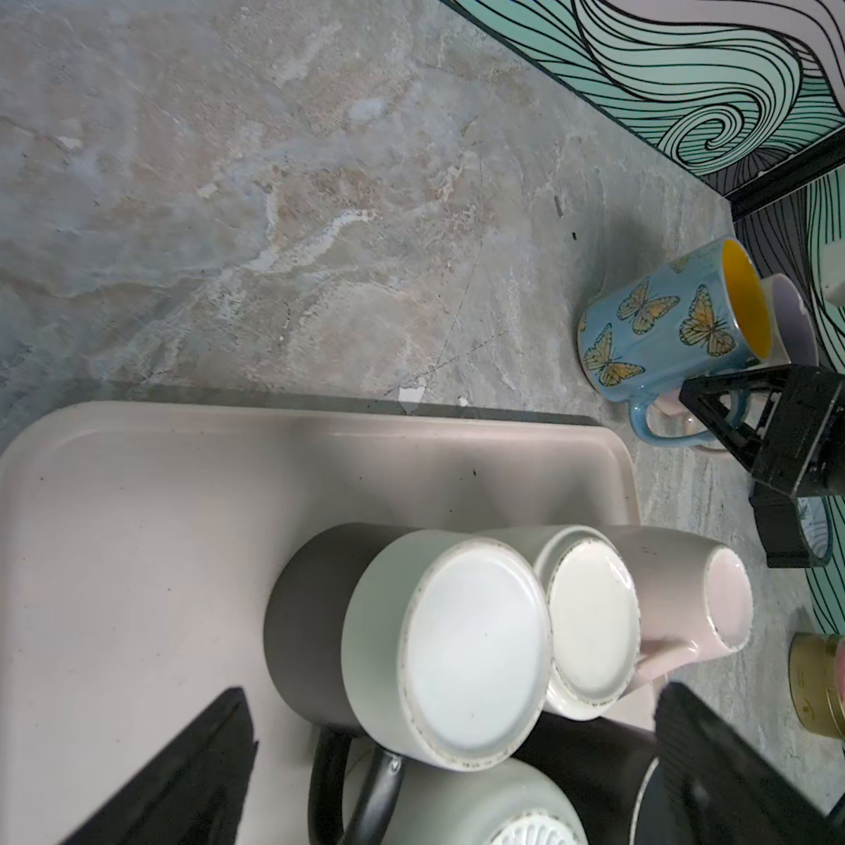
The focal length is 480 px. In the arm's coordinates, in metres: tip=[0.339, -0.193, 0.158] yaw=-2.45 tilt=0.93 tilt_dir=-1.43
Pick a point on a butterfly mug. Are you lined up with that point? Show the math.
Butterfly mug: pixel (648, 329)
Going straight down, the gripper lands at: (256, 643)
Error right in the image ≈ 0.231 m
Error up in the image ≈ 0.182 m
Image right, in the arm's axes = (cos(yaw), sin(yaw)) = (cos(-2.45), sin(-2.45)) = (-0.770, -0.638)
Image up, in the arm's axes = (-sin(yaw), cos(yaw)) = (0.638, -0.770)
Move = error right × image right + error up × image up = 0.231 × (-0.770, -0.638) + 0.182 × (0.638, -0.770) = (-0.062, -0.288) m
Target = tip + move = (0.339, -0.193) + (-0.062, -0.288) = (0.277, -0.481) m
Length of the move = √((-0.062)² + (-0.288)²) = 0.295 m
Lined up (within 0.02 m)? 0.295 ≥ 0.02, so no
